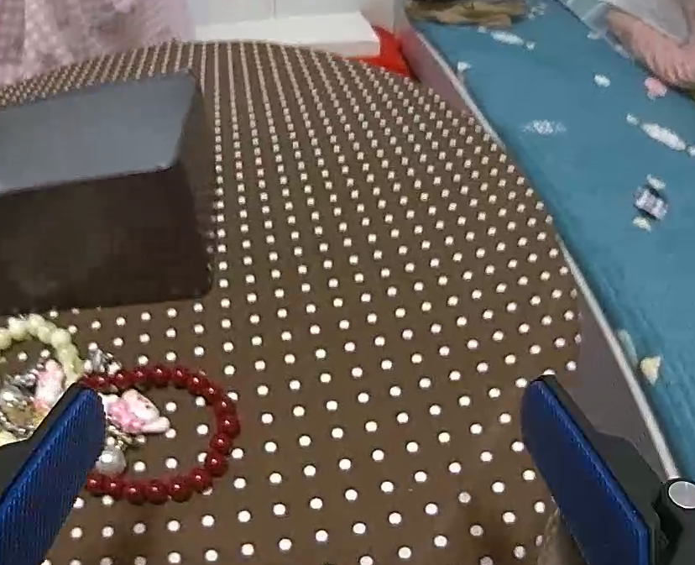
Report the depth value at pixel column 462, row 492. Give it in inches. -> 6.3 inches
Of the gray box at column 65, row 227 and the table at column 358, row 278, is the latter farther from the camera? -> Yes
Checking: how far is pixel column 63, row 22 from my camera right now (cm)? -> 76.5 centimetres
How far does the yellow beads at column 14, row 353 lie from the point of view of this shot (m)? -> 0.200 metres
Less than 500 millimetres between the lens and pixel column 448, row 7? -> No
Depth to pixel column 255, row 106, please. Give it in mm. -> 354 millimetres
